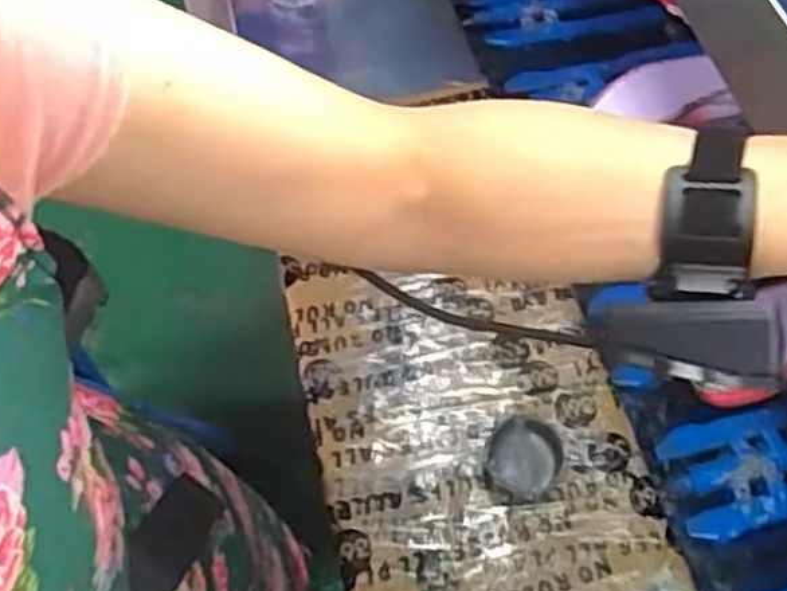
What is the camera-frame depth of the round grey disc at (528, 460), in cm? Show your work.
Edge pixels: (521, 415), (521, 504)
Real size across the view ≈ 6.8 cm
Size in pixels = 504 - 415 = 89 px
Focal length ≈ 920 px
Depth = focal length * real size / size in pixels = 920 * 6.8 / 89 = 70.3 cm
